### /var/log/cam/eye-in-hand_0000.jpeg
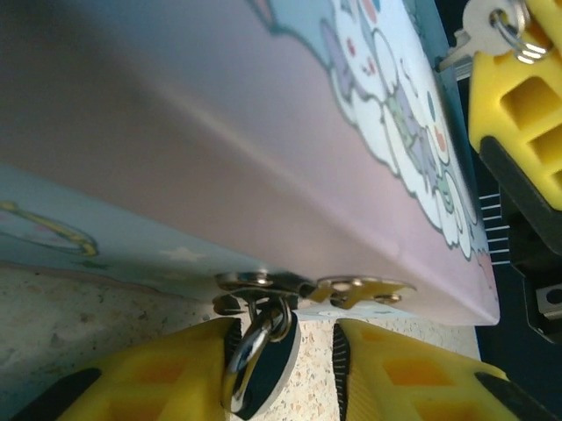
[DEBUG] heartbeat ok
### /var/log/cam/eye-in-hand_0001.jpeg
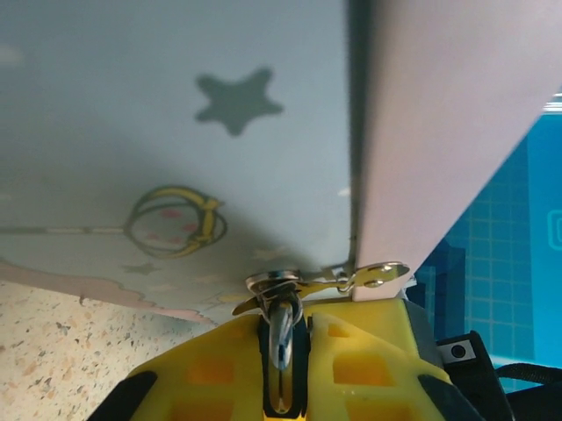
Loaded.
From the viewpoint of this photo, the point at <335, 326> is 8 cm away.
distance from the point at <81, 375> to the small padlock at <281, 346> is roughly 10 cm
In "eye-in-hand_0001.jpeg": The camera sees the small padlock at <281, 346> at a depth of 7 cm.
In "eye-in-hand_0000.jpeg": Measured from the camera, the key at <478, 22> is 8 cm away.
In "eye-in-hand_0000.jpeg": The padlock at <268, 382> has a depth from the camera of 9 cm.
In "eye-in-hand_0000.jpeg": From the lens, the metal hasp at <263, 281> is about 6 cm away.
